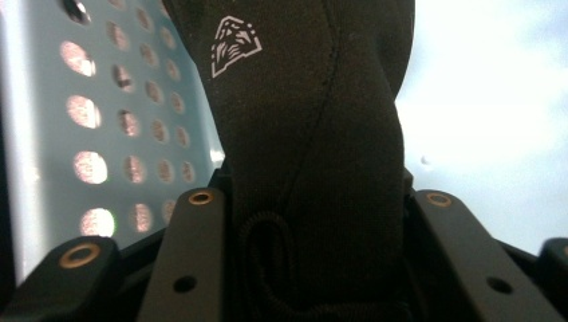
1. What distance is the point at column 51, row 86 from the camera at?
7.3 cm
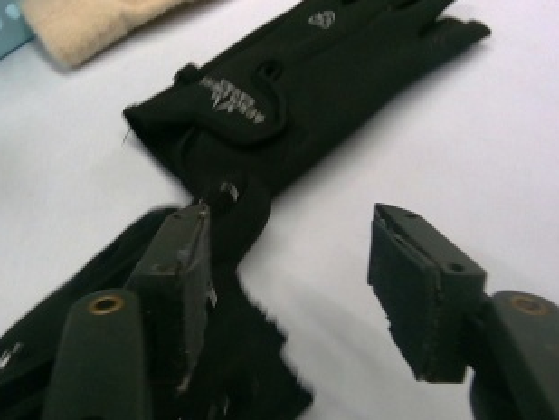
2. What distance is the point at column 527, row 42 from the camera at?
21.4 cm
